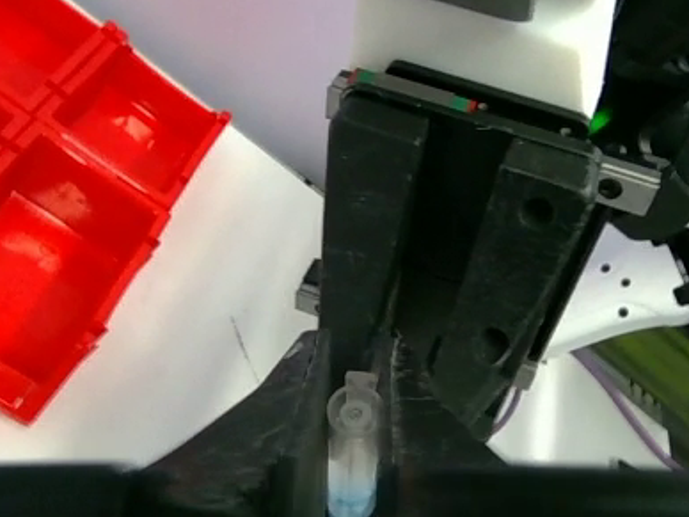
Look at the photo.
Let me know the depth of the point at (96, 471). I'd estimate 3.5 centimeters.
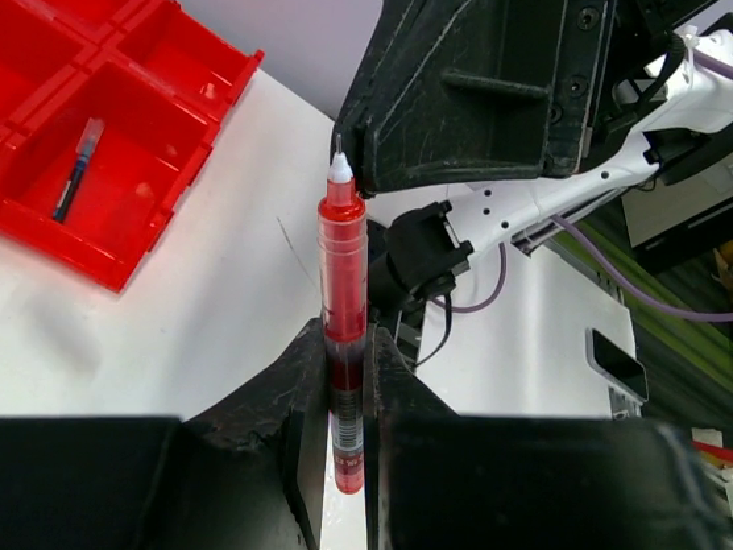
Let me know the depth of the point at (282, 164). I'd estimate 63.8 centimeters.
